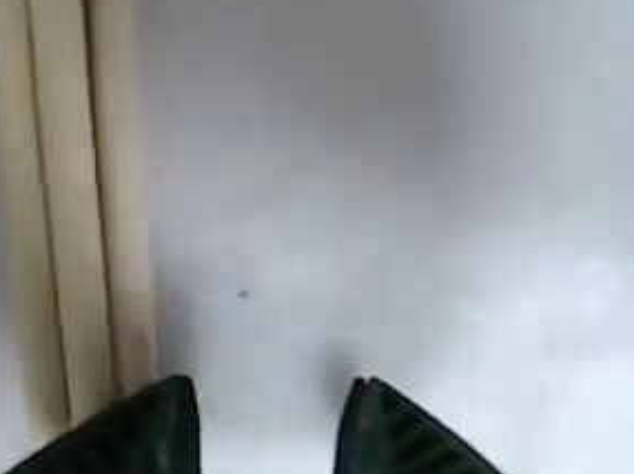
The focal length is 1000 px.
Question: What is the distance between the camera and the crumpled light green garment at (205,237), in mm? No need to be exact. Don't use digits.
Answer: Crumpled light green garment not found

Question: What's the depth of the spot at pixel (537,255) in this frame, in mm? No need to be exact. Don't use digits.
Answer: One hundred thirty-eight millimetres

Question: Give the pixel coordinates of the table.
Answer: (464,54)

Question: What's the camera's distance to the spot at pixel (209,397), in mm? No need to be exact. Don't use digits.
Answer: One hundred thirty-nine millimetres

